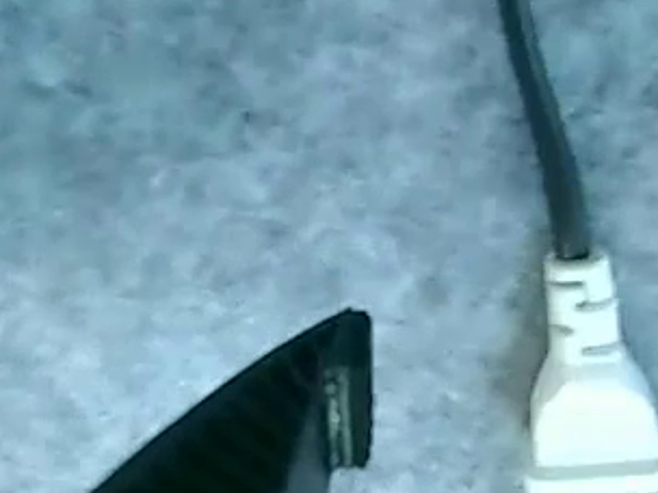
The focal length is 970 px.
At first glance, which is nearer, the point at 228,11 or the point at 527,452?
the point at 228,11

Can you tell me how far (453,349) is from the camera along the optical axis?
0.500 feet

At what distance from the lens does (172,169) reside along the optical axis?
13.7cm

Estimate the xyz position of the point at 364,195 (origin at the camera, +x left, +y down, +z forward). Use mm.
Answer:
(-5, -7, 139)

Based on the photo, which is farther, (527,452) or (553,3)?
(527,452)

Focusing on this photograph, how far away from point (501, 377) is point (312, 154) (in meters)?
0.048

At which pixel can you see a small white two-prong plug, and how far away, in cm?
(598, 409), 14.9 cm

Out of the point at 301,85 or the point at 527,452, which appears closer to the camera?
the point at 301,85

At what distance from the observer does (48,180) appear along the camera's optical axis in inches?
5.53

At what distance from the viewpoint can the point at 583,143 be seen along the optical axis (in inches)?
5.25

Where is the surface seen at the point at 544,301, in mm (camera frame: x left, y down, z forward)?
(-33, 9, 147)

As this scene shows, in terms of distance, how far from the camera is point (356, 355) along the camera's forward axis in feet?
0.376

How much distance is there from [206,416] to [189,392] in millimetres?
55

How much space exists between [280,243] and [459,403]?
41 millimetres

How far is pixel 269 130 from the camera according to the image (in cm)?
13.4

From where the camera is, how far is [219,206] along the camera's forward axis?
0.140m

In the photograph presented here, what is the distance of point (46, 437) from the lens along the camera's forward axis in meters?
0.165

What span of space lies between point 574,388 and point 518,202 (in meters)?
0.031
